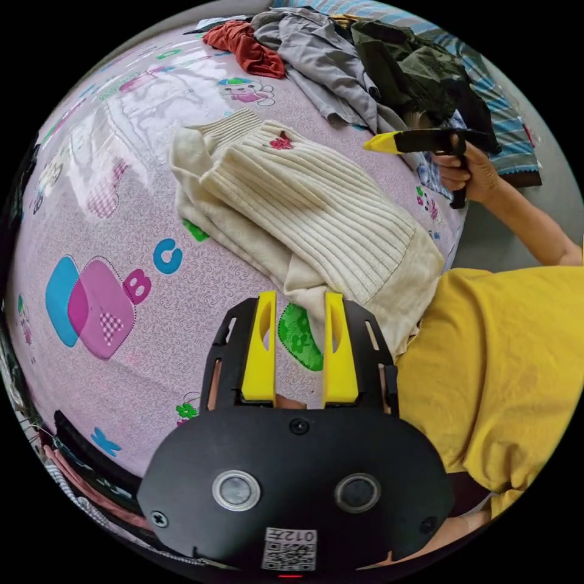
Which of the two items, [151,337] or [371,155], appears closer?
[151,337]

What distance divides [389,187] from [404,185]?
0.09m

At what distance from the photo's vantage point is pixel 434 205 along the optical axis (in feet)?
1.44

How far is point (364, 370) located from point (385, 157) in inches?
21.85

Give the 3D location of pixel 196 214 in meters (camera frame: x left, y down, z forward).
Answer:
(0.134, -0.113, 0.195)

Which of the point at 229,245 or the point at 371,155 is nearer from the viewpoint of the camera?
the point at 229,245

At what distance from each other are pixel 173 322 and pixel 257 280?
14.2 centimetres

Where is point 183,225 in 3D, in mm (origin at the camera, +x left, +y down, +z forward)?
(153, -99, 195)

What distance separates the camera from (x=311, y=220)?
0.21 m

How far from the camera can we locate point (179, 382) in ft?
0.74

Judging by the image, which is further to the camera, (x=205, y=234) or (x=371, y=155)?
(x=371, y=155)

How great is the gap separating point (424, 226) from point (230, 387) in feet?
1.99

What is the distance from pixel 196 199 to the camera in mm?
178

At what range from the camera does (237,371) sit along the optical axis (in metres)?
0.07

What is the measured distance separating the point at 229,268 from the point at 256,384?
193 millimetres

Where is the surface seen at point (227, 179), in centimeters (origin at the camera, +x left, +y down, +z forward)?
(8.3, -14.5, 17.2)

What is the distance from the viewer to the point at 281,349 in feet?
0.87

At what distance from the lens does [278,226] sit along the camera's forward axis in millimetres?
204

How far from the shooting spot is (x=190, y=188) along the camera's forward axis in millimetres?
165

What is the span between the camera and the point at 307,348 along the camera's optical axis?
282 mm
